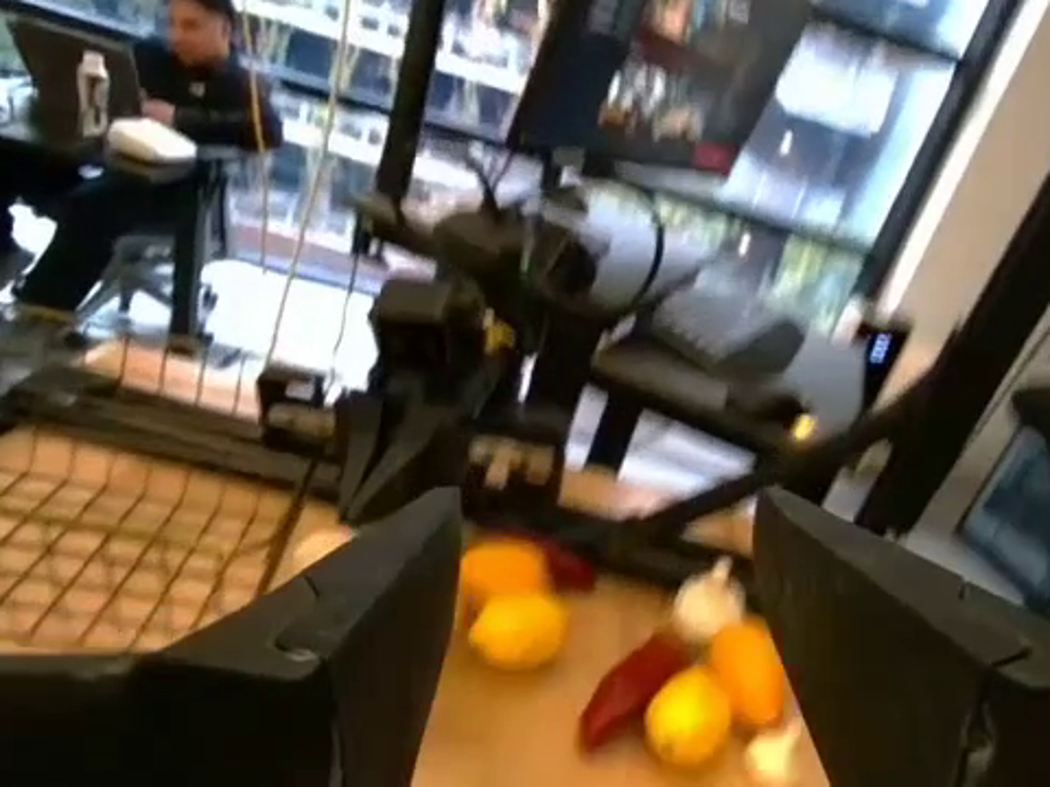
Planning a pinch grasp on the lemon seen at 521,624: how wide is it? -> 2.5 in
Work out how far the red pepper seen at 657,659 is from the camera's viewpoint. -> 18.8 in
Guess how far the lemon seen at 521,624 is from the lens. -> 18.3 in
